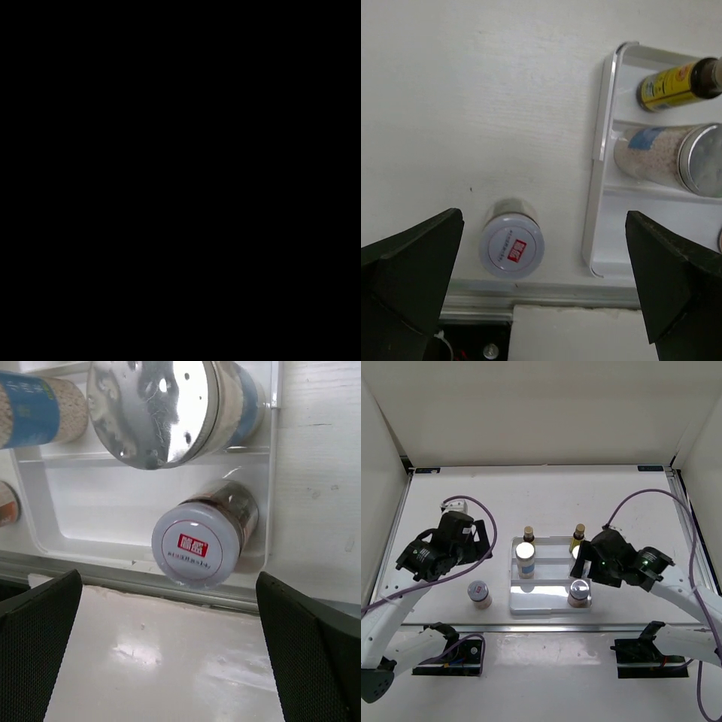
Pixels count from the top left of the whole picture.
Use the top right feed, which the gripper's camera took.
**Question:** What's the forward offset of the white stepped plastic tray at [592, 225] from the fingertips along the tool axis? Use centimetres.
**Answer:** approx. 10.0 centimetres

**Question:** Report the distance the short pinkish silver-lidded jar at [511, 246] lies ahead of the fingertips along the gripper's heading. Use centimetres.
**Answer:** approx. 4.5 centimetres

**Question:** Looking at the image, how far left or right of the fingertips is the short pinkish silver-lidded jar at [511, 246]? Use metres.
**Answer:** left by 0.033 metres

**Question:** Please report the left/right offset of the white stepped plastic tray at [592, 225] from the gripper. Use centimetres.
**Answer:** right by 5.1 centimetres

